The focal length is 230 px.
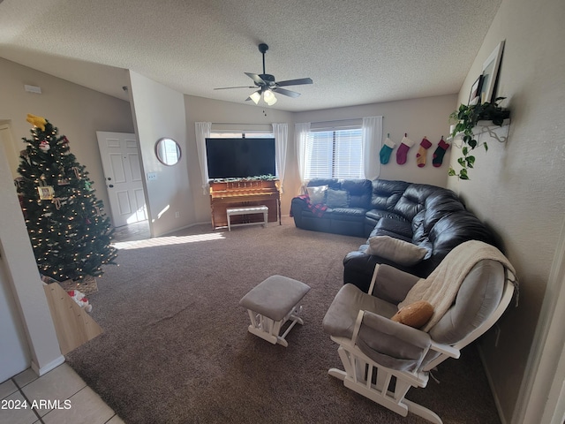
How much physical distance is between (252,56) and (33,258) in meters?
2.70

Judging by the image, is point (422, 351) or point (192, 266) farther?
point (192, 266)

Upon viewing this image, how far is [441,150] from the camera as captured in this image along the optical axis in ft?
13.0

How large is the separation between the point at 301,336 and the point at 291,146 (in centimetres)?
424

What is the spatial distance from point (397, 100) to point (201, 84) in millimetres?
3436

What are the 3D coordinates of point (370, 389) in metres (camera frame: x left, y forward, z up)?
(-0.51, 1.34, -1.03)

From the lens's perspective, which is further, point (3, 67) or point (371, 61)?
point (3, 67)

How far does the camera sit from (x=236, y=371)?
154 cm

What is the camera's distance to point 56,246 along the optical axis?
7.36 ft

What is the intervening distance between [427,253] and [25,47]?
16.2 feet

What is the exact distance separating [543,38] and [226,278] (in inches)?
119

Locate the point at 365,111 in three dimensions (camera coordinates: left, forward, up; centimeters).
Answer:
(-164, 455, 197)

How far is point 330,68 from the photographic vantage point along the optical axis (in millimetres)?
2873

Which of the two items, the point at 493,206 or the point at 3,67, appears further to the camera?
the point at 3,67

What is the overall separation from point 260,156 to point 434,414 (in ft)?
14.0

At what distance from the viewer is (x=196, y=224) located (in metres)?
4.85

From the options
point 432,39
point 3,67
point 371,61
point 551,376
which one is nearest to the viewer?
point 551,376

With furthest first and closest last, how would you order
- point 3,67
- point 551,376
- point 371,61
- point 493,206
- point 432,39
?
point 3,67 > point 371,61 > point 432,39 > point 493,206 > point 551,376

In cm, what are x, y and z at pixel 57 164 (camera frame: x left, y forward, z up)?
(210, 216, 44)

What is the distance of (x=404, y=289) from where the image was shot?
1578 millimetres

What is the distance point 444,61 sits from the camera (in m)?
2.66

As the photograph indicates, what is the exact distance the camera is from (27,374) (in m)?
1.51

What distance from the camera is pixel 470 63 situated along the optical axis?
2.71m
